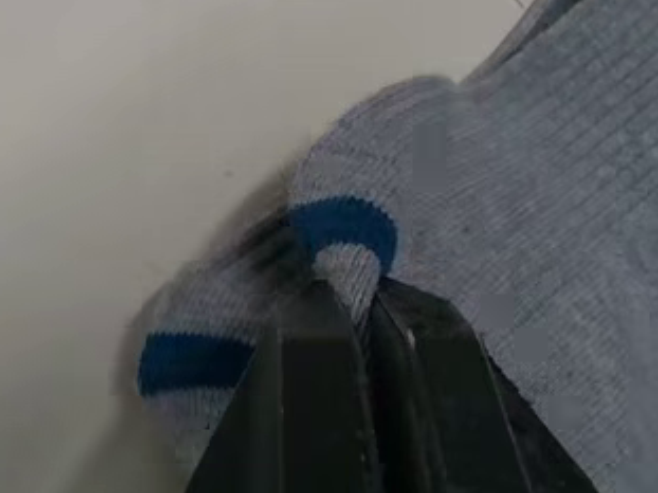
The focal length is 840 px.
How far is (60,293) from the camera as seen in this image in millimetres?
121

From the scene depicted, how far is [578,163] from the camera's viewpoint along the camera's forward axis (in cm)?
13.0

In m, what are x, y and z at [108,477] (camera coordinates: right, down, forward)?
(-0.030, 0.031, 0.112)

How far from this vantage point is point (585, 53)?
137 mm

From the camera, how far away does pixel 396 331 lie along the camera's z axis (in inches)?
3.09

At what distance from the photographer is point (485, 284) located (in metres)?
0.114

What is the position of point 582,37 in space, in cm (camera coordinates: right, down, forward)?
(4.1, -3.4, 13.9)

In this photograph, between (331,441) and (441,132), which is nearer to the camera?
(331,441)

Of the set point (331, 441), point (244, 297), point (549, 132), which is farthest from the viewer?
point (549, 132)

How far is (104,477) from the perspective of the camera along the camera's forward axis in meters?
0.112

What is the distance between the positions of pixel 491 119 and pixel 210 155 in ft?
0.150

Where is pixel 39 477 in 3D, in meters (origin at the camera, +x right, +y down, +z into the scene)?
(-0.039, 0.031, 0.109)

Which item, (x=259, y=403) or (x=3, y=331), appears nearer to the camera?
(x=259, y=403)

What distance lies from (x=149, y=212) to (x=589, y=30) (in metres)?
0.078

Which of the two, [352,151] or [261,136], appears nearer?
[352,151]

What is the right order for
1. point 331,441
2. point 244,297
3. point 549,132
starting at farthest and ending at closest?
point 549,132 → point 244,297 → point 331,441

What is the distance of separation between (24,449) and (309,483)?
0.063 metres

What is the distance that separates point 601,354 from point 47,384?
0.256ft

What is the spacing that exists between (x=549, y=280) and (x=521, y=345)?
1.2cm

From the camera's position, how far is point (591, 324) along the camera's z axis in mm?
122

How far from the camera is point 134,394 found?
0.118m

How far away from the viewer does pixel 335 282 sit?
0.092m

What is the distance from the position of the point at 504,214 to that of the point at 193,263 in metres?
0.047
